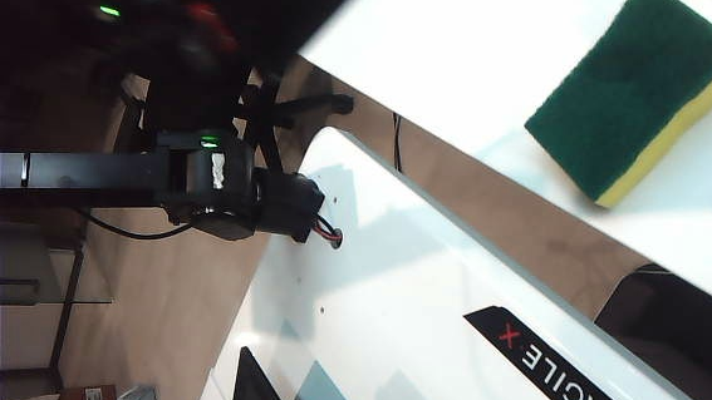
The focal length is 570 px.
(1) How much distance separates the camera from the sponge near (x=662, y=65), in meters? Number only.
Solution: 0.296
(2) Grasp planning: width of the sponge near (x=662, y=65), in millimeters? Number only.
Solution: 70
